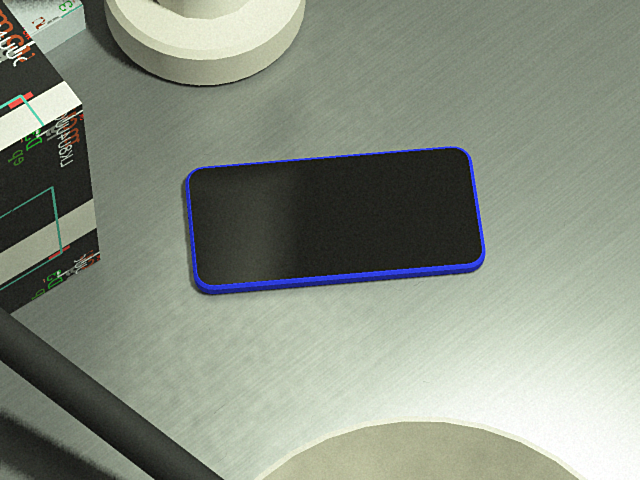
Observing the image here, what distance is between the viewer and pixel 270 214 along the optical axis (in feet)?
4.89

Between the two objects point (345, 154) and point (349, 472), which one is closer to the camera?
point (349, 472)

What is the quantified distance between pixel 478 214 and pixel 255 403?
0.17 metres

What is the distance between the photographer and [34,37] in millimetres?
1527

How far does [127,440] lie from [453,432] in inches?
6.63

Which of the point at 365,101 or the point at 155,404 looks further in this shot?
the point at 365,101

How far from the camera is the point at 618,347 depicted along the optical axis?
4.802ft

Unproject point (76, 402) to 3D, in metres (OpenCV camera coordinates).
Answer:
(-0.124, 0.083, 1.377)

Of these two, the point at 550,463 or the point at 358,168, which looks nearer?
the point at 550,463

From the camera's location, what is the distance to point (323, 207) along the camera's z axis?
1493mm

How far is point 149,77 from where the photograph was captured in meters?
1.54

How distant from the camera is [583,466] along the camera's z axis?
1430 mm

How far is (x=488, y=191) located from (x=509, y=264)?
4.7cm

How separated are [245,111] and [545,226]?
18.3cm

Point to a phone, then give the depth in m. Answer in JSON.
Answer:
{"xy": [334, 220], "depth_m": 1.489}

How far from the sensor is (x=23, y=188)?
136.8cm

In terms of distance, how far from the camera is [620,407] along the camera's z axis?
1.45 m

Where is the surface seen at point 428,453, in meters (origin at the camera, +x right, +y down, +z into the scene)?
(0.056, 0.111, 1.402)
